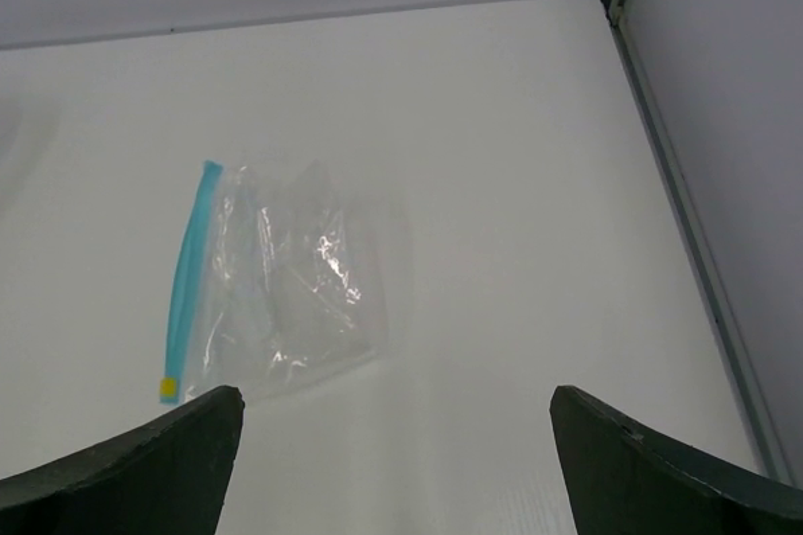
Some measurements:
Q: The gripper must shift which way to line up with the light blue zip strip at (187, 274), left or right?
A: Left for the light blue zip strip at (187, 274).
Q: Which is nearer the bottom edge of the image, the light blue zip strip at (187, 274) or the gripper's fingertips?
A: The gripper's fingertips are nearer the bottom of the image than the light blue zip strip at (187, 274).
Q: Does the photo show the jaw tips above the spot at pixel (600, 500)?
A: Yes.
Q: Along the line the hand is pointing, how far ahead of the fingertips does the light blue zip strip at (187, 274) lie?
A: Around 255 millimeters forward.
